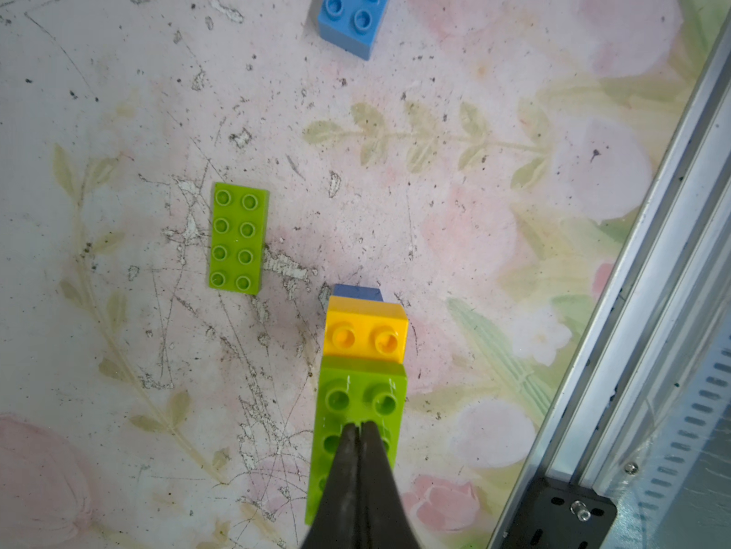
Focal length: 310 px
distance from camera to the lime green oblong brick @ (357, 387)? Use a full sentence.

Measured from the camera, the lime green oblong brick @ (357, 387) is 10.6 cm away.

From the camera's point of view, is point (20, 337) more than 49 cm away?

No

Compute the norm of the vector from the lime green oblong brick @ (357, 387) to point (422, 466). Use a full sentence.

A straight line from the lime green oblong brick @ (357, 387) to point (422, 466) would be 18.4 cm long.

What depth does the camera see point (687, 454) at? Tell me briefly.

The depth of point (687, 454) is 25.1 cm.

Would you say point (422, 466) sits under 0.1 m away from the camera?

No

